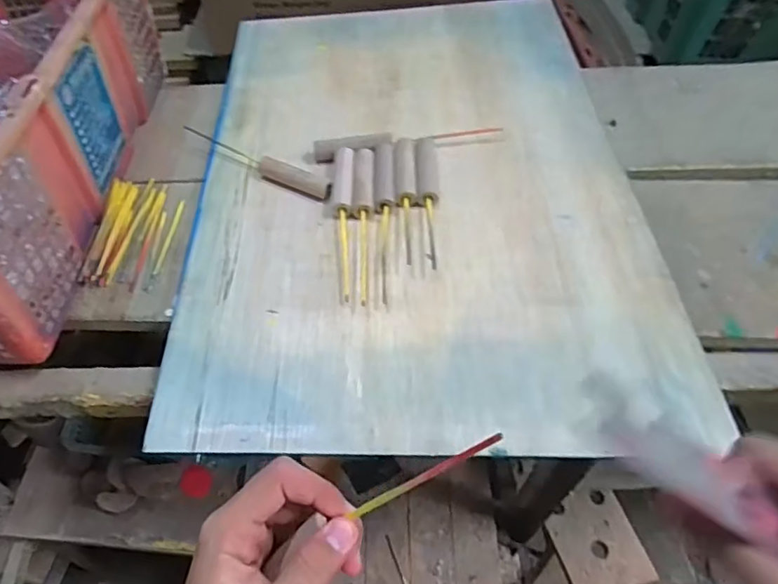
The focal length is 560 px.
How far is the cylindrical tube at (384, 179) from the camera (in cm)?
52.9
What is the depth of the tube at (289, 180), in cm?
54.9
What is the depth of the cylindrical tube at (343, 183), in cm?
53.1
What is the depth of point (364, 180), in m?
0.523
